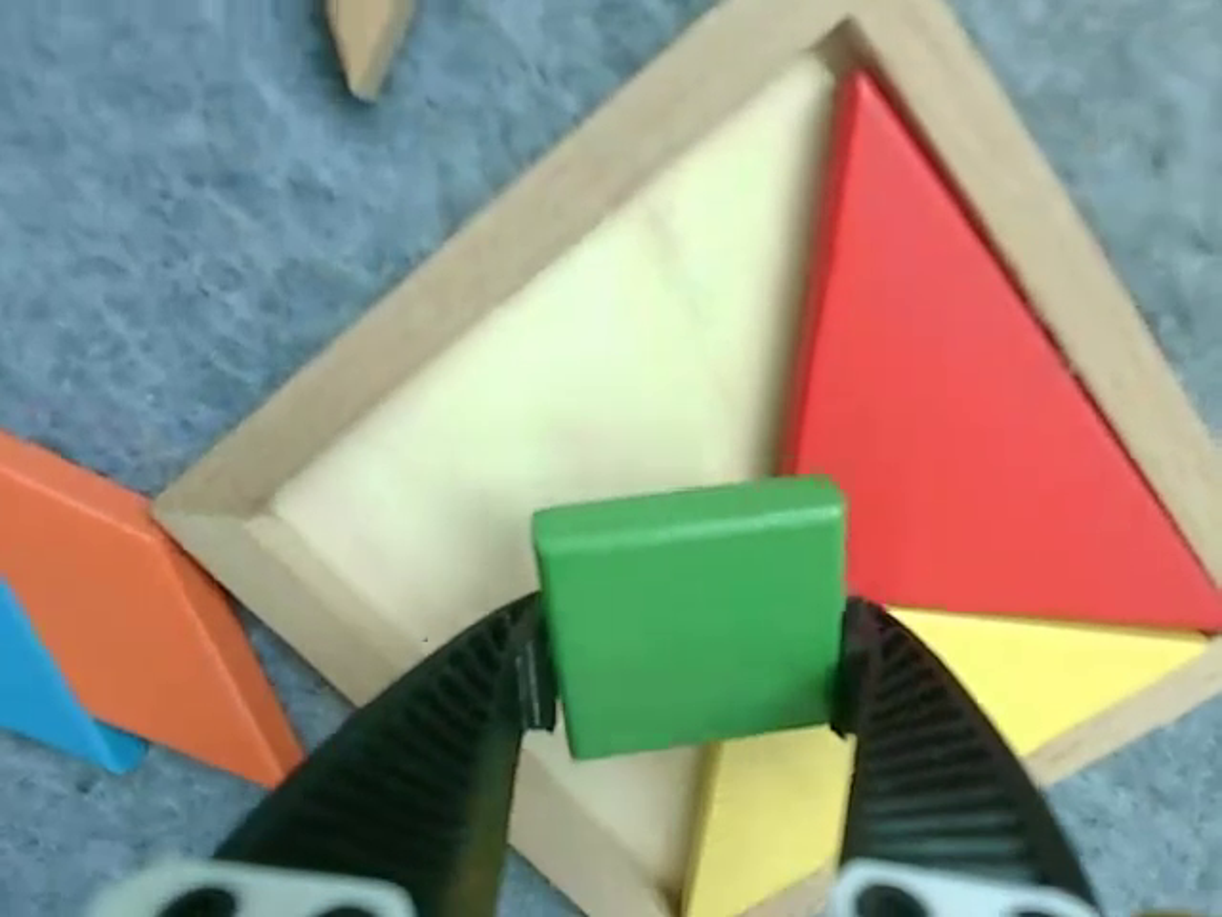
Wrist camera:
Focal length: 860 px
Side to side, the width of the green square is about 4.1cm.
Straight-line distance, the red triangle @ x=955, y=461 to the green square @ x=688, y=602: 4.2cm.
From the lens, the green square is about 10.0cm away.
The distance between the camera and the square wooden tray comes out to 10.6cm.
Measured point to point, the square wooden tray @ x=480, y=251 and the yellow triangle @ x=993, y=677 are 9.3cm apart.
